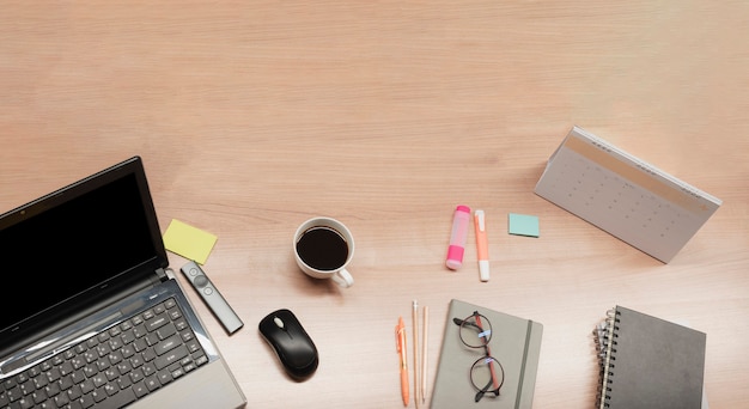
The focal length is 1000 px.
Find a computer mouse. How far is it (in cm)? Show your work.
Pixel: (290, 343)
Endpoints: (271, 313), (310, 374)
Apparent size = √((310 − 271)² + (374 − 313)²) = 72 px
True size ≈ 10.4 cm
Depth = focal length × true size ÷ apparent size = 1000 × 10.4 ÷ 72 = 144.4 cm
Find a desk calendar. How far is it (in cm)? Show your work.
Pixel: (623, 194)
Endpoints: (549, 160), (698, 227)
Apparent size = √((698 − 549)² + (227 − 160)²) = 163 px
True size ≈ 24.8 cm
Depth = focal length × true size ÷ apparent size = 1000 × 24.8 ÷ 163 = 152.1 cm
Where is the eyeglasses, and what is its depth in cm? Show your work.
Pixel: (487, 362)
Endpoints: (472, 315), (494, 395)
Apparent size = √((494 − 472)² + (395 − 315)²) = 83 px
True size ≈ 12.2 cm
Depth = focal length × true size ÷ apparent size = 1000 × 12.2 ÷ 83 = 147.0 cm
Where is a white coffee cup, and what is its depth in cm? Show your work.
Pixel: (324, 250)
Endpoints: (305, 221), (348, 286)
Apparent size = √((348 − 305)² + (286 − 221)²) = 78 px
True size ≈ 11.6 cm
Depth = focal length × true size ÷ apparent size = 1000 × 11.6 ÷ 78 = 148.7 cm
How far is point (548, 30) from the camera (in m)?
1.759
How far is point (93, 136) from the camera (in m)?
1.567
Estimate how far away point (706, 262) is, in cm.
157.6
